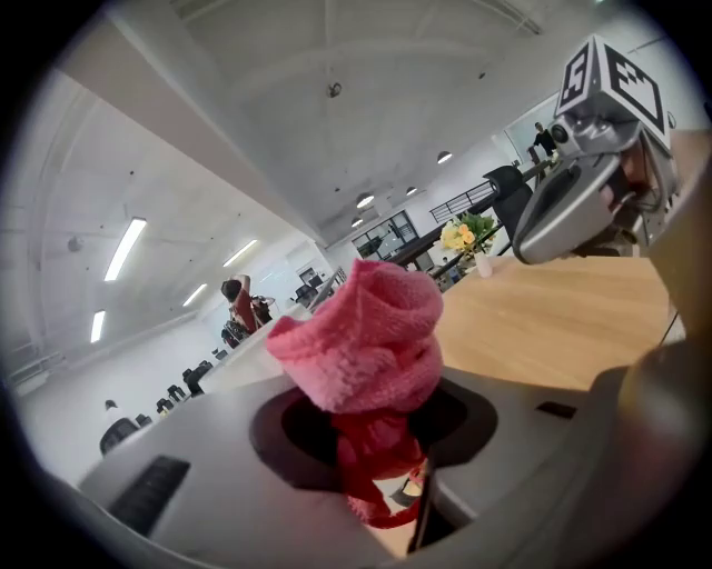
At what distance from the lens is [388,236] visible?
673.8 cm

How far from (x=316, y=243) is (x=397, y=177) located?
401.8cm

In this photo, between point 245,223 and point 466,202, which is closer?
point 245,223

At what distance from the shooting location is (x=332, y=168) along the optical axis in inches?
143.12

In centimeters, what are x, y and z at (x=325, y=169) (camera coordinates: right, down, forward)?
(-103.4, -264.3, 353.7)

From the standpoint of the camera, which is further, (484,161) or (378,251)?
(378,251)

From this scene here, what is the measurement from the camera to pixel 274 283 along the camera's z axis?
15.255 feet

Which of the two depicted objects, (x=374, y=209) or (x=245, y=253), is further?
(x=374, y=209)

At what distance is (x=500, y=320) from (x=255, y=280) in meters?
5.61

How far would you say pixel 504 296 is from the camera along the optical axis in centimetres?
49.4

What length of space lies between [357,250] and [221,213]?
4.75 metres

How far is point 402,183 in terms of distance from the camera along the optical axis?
20.256 ft

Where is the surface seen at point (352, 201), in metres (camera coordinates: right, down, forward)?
(-0.629, -2.996, 6.092)

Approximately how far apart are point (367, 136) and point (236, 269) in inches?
209.60

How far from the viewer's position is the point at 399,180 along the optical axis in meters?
6.14

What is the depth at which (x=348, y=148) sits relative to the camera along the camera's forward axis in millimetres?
3205

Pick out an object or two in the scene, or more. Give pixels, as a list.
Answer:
- crumpled pink terry cloth (367,333)

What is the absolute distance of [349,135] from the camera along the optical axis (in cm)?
279.8
